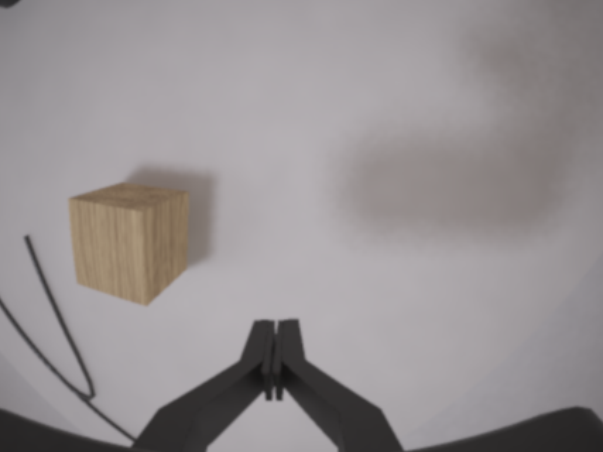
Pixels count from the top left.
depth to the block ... 0.17 m
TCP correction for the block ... 0.09 m to the left and 0.02 m up
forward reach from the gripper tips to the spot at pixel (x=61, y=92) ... 0.13 m
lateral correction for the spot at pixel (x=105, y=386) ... left
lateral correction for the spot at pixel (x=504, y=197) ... right
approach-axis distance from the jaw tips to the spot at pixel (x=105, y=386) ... 0.14 m
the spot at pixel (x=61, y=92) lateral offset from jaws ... 0.19 m to the left
